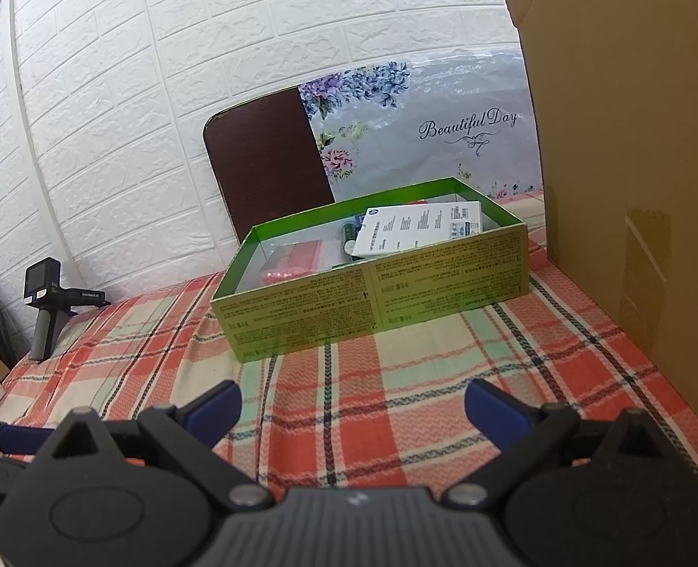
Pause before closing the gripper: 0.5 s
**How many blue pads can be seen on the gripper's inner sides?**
There are two blue pads.

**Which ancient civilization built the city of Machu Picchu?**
The Inca civilization built Machu Picchu.

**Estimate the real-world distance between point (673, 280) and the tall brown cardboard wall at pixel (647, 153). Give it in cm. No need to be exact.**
7 cm.

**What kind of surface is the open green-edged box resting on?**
It is resting on a surface covered with a plaid cloth.

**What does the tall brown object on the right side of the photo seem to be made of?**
It seems to be made of cardboard.

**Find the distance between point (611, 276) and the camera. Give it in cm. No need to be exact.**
23 cm.

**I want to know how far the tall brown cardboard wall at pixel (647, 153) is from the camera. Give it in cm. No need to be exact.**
15 cm.

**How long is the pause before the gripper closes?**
0.5 s

